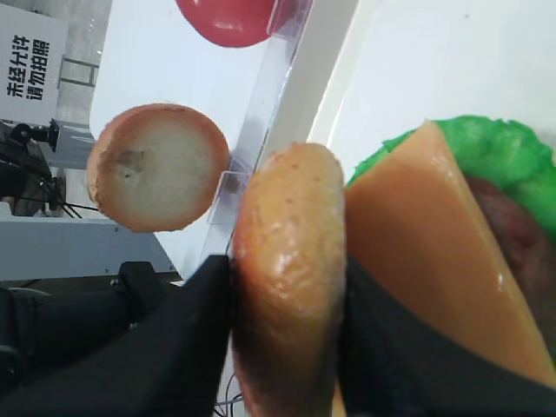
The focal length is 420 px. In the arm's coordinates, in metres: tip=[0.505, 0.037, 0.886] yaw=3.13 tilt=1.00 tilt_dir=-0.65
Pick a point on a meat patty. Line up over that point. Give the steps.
Meat patty: at (524, 242)
Going straight down, the gripper lands at: (375, 277)
Offset right in the image ≈ 0.045 m
Offset up in the image ≈ 0.012 m
Image right, in the arm's axes = (cos(yaw), sin(yaw)) = (cos(3.13), sin(3.13)) = (-1.000, 0.012)
Image up, in the arm's axes = (-sin(yaw), cos(yaw)) = (-0.012, -1.000)
Move = offset right × image right + offset up × image up = 0.045 × (-1.000, 0.012) + 0.012 × (-0.012, -1.000) = (-0.045, -0.011) m
Target = tip + move = (0.505, 0.037) + (-0.045, -0.011) = (0.460, 0.026) m
Length of the move = √((-0.045)² + (-0.011)²) = 0.046 m
Lined up before moving (within 0.02 m)? 0.046 ≥ 0.02, so no
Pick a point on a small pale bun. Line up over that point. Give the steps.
Small pale bun: at (159, 158)
Going straight down, the gripper lands at: (375, 277)
Offset right in the image ≈ -0.174 m
Offset up in the image ≈ 0.073 m
Image right, in the arm's axes = (cos(yaw), sin(yaw)) = (cos(3.13), sin(3.13)) = (-1.000, 0.012)
Image up, in the arm's axes = (-sin(yaw), cos(yaw)) = (-0.012, -1.000)
Move = offset right × image right + offset up × image up = -0.174 × (-1.000, 0.012) + 0.073 × (-0.012, -1.000) = (0.173, -0.075) m
Target = tip + move = (0.505, 0.037) + (0.173, -0.075) = (0.678, -0.038) m
Length of the move = √(0.173² + (-0.075)²) = 0.189 m
Lined up before moving (within 0.02 m)? 0.189 ≥ 0.02, so no
